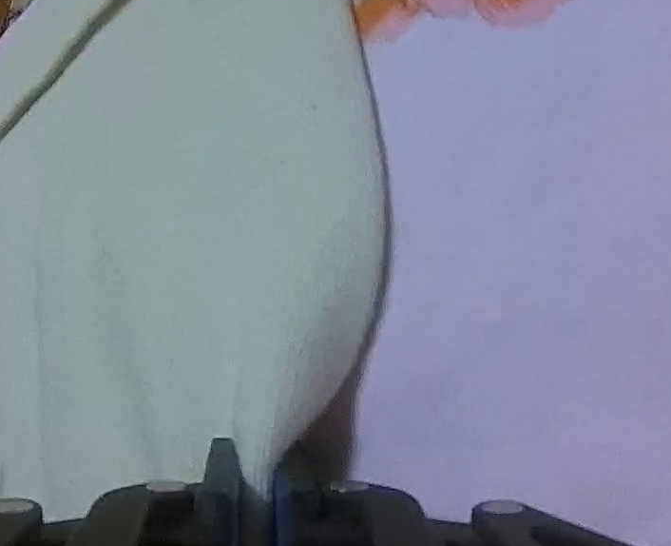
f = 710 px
Using depth, how far is the spot at pixel [550, 278] from the spot at pixel [665, 383]?
Answer: Just about 1.2 inches.
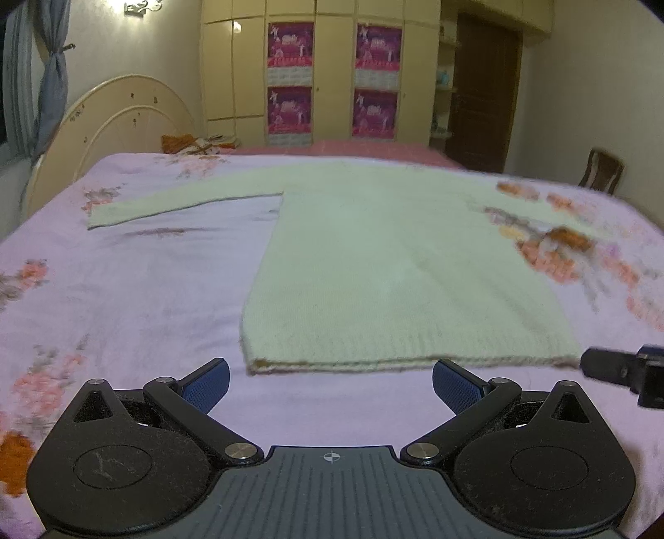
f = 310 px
Using depth, how far is the spot at pixel [119, 162] from the spot at pixel [577, 151]?
Answer: Just about 126.8 inches.
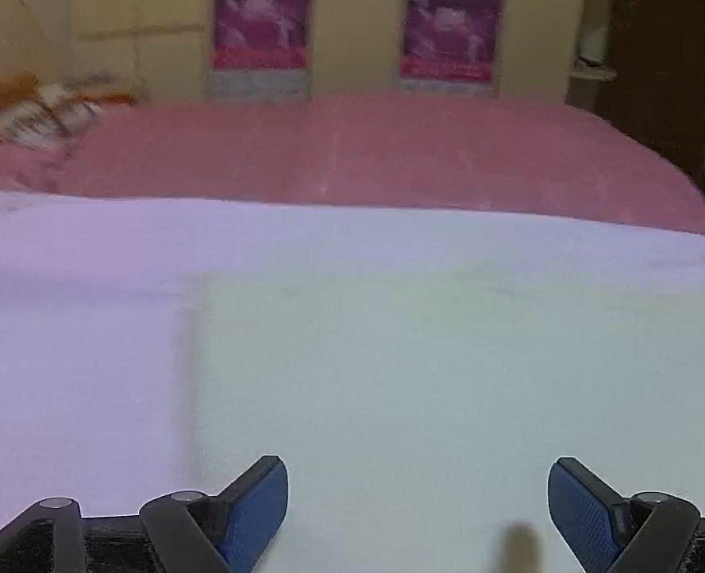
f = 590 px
Using depth, how far is the spot at pixel [179, 282] from the spot at pixel [258, 341]?
Answer: Just about 2.2 inches.
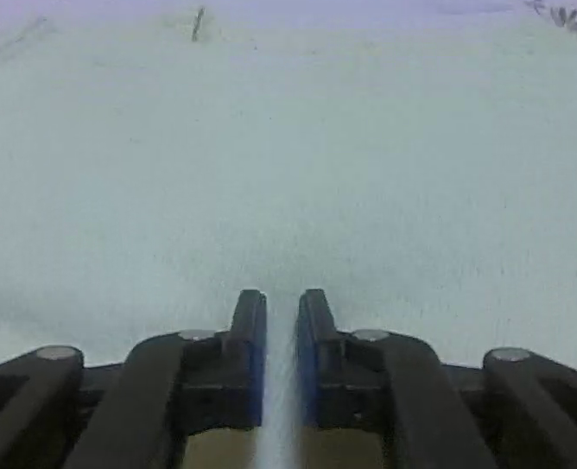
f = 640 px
Using depth, how far is the spot at pixel [529, 115] from the spot at pixel [199, 54]?
Answer: Just about 4.8 inches.
